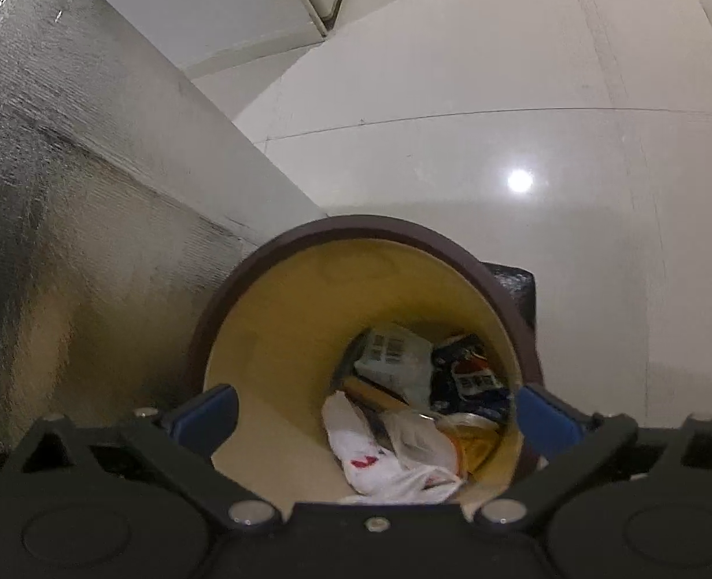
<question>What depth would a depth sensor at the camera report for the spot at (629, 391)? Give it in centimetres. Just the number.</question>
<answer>60.7</answer>
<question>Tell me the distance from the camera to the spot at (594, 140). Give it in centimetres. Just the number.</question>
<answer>71.4</answer>
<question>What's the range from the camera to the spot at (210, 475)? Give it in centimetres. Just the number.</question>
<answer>6.7</answer>
